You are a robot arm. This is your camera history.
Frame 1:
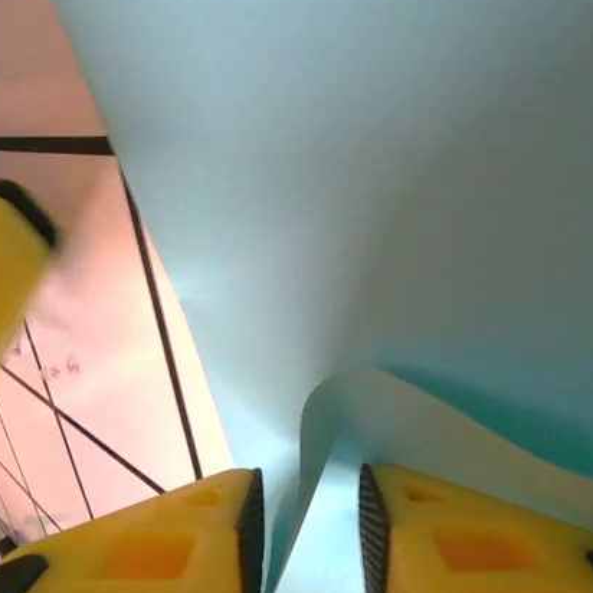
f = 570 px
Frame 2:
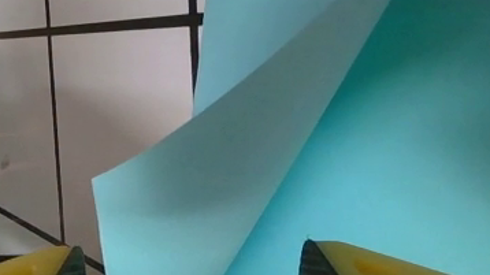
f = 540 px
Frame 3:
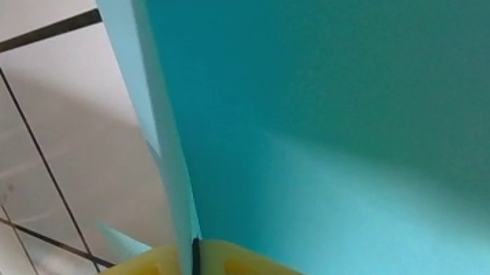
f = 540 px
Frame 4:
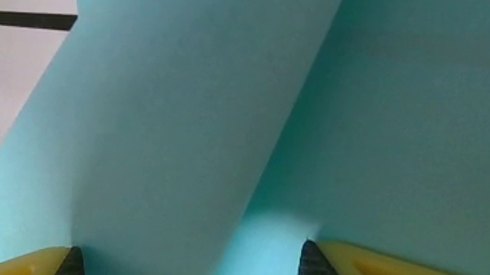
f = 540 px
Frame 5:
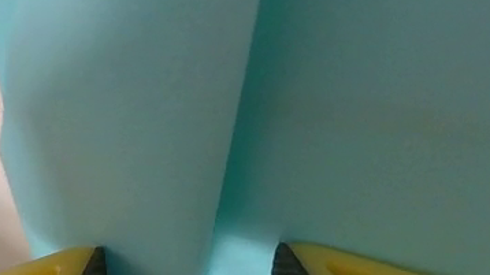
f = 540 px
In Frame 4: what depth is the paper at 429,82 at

7.3 centimetres

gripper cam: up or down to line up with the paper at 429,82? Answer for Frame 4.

Up

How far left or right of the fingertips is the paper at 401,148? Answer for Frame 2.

4.6 centimetres to the right

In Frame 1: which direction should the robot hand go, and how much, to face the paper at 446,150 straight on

1.4 centimetres to the right / 5.8 centimetres up

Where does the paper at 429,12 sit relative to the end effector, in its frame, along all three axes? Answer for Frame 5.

3.0 centimetres to the right / 4.8 centimetres up / 0.3 centimetres back

